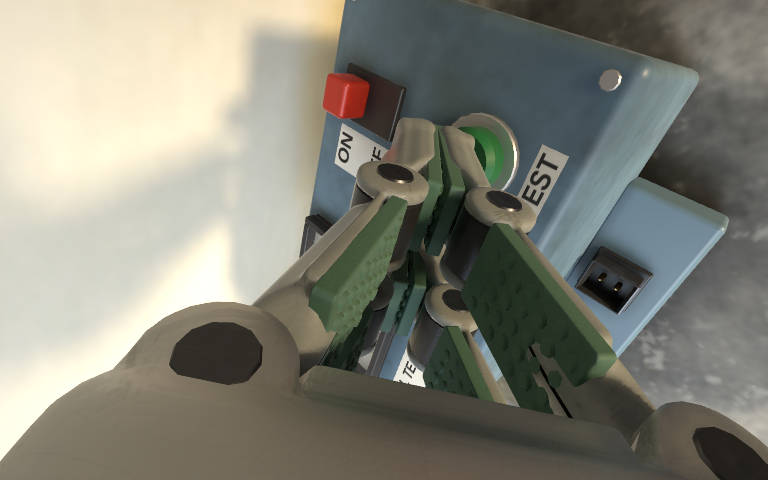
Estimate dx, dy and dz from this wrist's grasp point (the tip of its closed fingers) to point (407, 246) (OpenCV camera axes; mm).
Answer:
(-5, 10, -37)

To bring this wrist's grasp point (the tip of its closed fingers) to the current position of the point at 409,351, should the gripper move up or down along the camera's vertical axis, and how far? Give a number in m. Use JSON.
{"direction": "down", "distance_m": 0.040}

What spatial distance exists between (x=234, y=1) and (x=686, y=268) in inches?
10.46

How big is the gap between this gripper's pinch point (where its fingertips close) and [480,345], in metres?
0.07

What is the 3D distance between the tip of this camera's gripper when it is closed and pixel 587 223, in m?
0.08

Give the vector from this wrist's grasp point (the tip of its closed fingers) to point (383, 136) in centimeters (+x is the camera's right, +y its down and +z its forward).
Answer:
(-1.0, -3.4, 3.4)

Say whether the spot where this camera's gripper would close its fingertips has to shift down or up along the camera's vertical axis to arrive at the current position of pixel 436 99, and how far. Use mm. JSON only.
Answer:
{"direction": "up", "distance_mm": 43}

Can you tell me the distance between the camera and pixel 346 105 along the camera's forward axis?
157mm

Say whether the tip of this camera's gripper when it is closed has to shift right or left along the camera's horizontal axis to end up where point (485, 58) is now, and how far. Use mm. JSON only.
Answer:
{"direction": "right", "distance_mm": 23}

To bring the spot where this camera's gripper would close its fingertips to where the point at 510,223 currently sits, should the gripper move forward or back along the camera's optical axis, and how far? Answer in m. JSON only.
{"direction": "back", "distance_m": 0.047}

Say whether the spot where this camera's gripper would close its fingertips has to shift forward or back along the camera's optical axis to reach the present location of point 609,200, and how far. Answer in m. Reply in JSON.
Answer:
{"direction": "forward", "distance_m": 0.043}

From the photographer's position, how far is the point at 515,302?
0.07m

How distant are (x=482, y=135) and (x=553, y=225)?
37 mm

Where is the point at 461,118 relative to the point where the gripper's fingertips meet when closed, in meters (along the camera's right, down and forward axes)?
(0.017, -0.033, 0.009)

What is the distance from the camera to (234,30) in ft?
0.75

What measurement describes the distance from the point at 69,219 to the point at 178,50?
4.34 inches

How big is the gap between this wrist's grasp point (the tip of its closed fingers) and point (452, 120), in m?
0.04

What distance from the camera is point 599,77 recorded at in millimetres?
108

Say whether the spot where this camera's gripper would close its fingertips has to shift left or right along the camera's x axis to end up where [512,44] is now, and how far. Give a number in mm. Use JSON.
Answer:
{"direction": "right", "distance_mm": 29}

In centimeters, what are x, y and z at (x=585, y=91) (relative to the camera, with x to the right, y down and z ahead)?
(5.7, -4.2, 11.2)
